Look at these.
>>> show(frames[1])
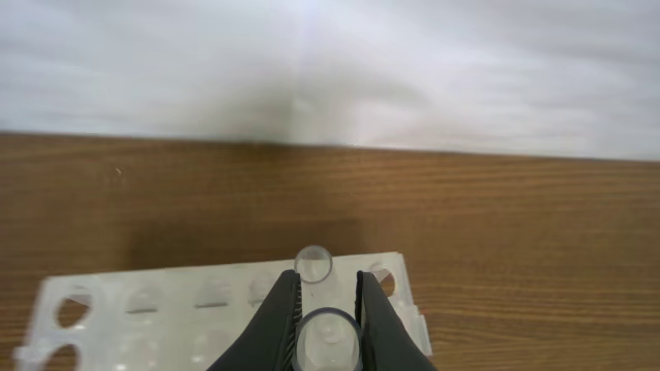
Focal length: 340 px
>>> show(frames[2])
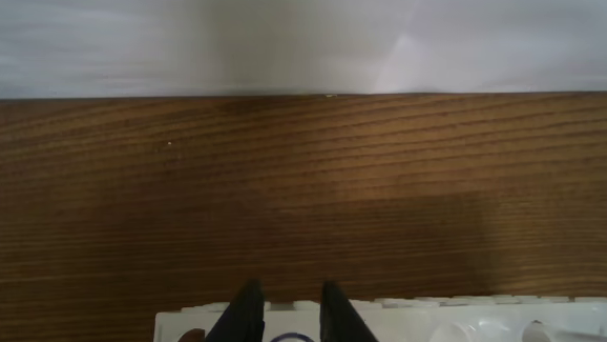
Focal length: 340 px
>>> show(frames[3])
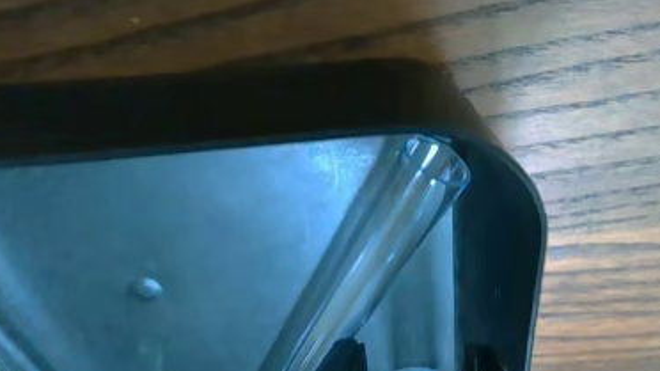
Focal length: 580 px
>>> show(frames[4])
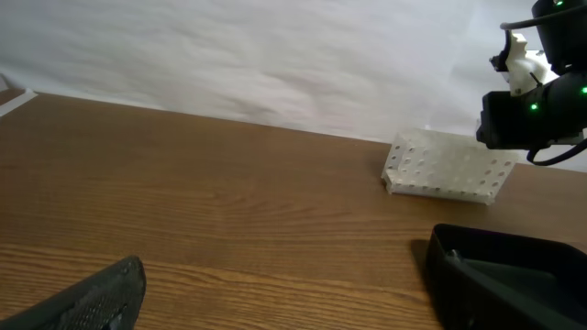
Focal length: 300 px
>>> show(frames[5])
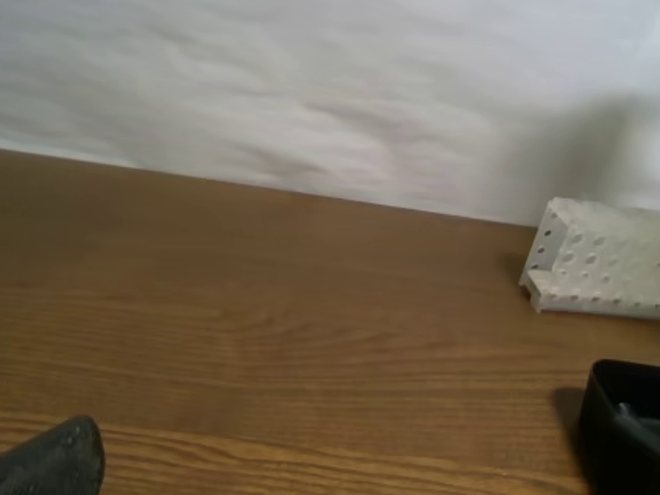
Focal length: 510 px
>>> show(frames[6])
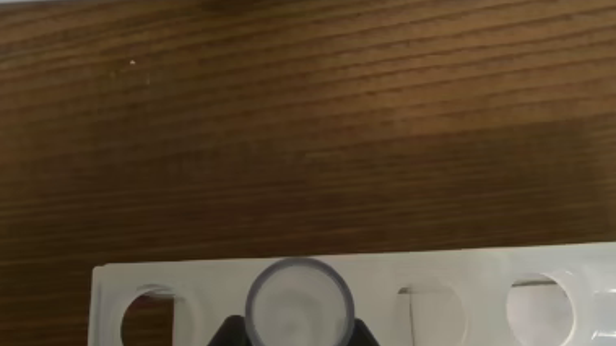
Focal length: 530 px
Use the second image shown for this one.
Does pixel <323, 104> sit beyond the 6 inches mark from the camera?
Yes
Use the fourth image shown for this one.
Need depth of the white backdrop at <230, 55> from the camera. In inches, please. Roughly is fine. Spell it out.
Twenty-three inches
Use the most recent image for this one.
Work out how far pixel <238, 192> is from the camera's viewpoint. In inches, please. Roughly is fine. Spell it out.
Nine inches
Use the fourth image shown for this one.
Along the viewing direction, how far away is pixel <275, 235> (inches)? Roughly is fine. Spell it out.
Fourteen inches
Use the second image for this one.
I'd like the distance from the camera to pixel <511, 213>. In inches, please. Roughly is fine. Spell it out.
Nine inches
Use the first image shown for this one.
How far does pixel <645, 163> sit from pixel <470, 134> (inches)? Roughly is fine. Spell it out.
Nine inches
